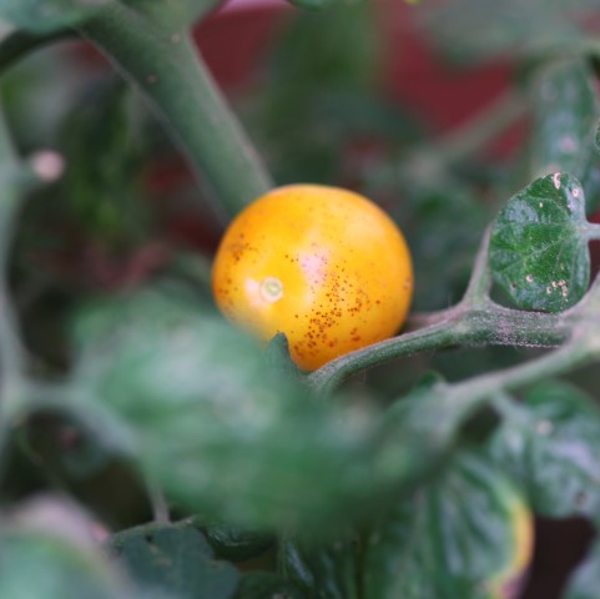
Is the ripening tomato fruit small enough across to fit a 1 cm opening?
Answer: nope
